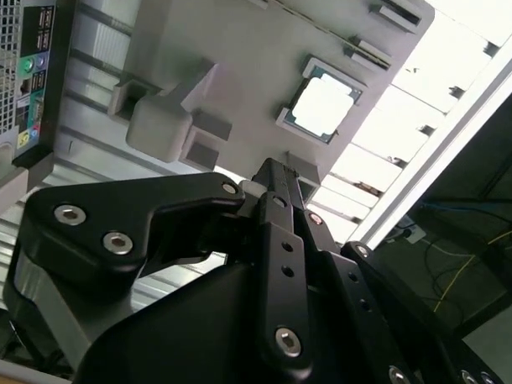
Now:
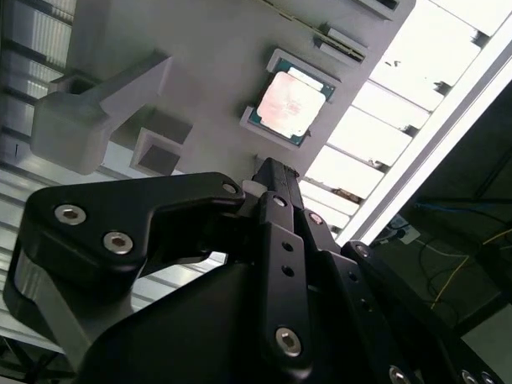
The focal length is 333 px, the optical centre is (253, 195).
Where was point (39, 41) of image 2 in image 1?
[99, 50]
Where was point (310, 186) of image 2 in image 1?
[334, 180]
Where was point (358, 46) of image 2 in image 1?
[384, 55]
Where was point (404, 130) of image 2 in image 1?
[421, 130]
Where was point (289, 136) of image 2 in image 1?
[319, 134]
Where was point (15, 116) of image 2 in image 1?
[72, 115]
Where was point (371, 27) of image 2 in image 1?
[395, 39]
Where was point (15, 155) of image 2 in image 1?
[68, 150]
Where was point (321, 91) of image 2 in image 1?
[349, 94]
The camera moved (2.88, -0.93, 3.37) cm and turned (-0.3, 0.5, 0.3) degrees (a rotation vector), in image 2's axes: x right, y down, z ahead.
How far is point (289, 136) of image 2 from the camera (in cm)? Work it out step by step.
Same point in image 1: (319, 134)
Lens distortion: small
Corrected for the turn = (319, 134) rotated by (0.3, -0.5, -0.3) degrees = (316, 132)
Parallax in x = 316 - 289 = 27 px
Pixels from centre = 316 - 253 = 63 px
Depth = (focal length · move right - pixels from centre · move ahead) / parallax = (333 · 2.88 - 63 · 3.37) / 27 = (959.04 - 212.31) / 27 = 746.73 / 27 = 27.7 cm
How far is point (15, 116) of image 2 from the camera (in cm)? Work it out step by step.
Same point in image 1: (72, 115)
Lens distortion: small
Corrected for the turn = (72, 115) rotated by (0.3, -0.5, -0.3) degrees = (68, 114)
Parallax in x = 68 - 15 = 53 px
Pixels from centre = 68 - 253 = -185 px
Depth = (focal length · move right - pixels from centre · move ahead) / parallax = (333 · 2.88 - (-185) · 3.37) / 53 = (959.04 - (-623.45)) / 53 = 1582.49 / 53 = 29.9 cm
